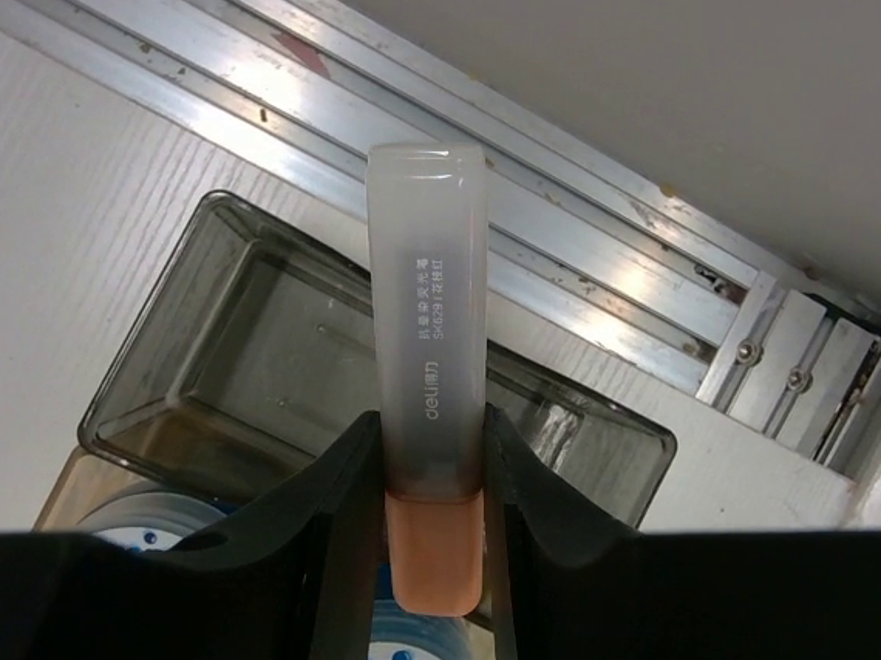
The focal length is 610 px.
Prompt: Edge to edge, how wide is the pink-orange marker at (428, 220)? In millimetres, please. Answer in JSON.
Response: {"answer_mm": 22}

